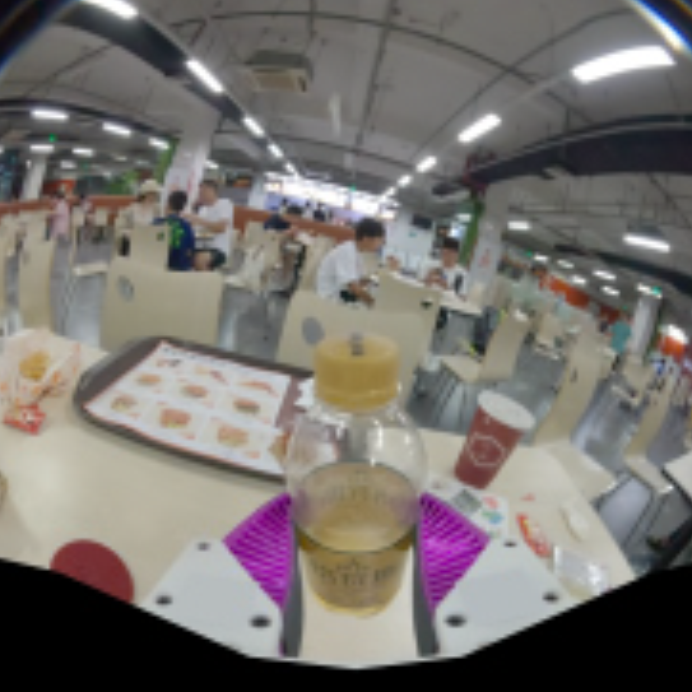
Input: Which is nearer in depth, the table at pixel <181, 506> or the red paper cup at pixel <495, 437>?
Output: The table
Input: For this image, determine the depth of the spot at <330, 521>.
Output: 3.8 inches
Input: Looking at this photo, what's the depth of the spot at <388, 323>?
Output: 32.3 inches
